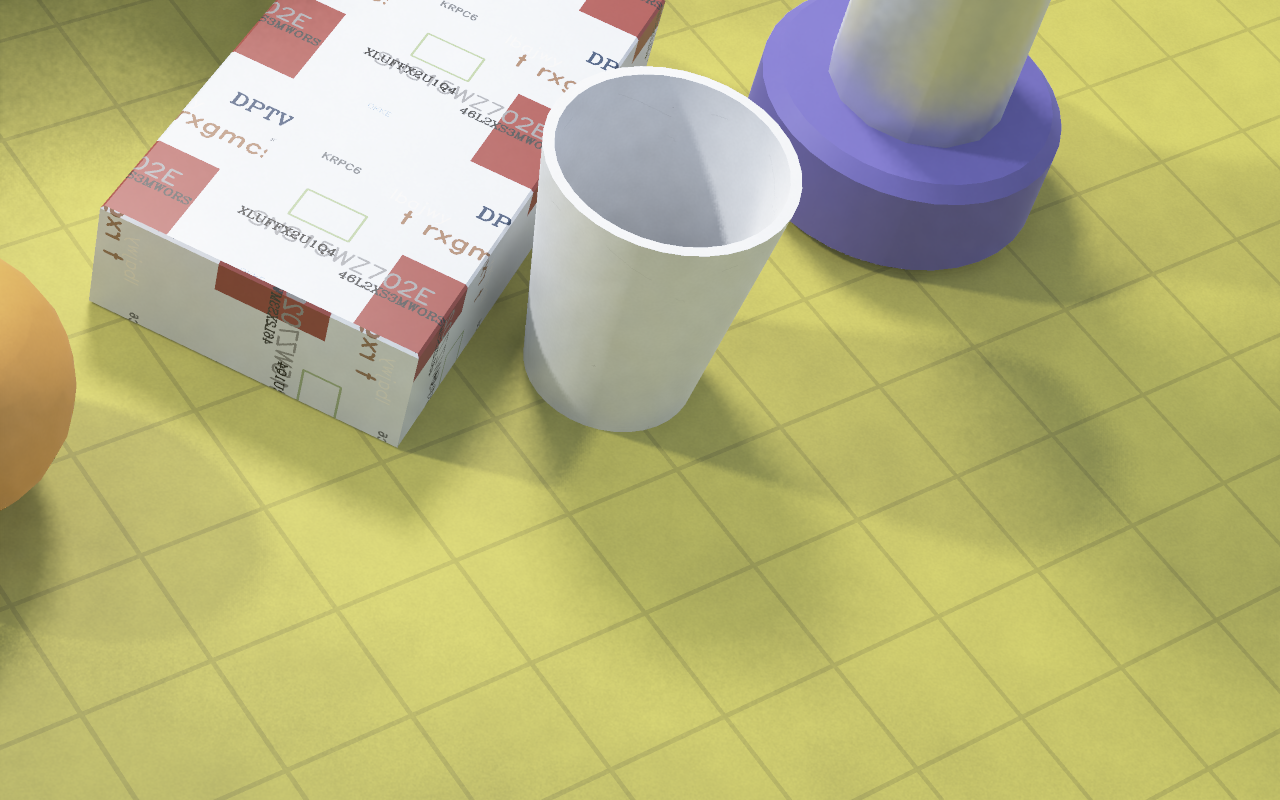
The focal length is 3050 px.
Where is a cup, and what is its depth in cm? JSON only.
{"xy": [628, 291], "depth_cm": 76.4}
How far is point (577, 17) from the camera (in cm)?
86.4
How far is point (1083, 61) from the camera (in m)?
0.96
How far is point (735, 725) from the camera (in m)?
0.76
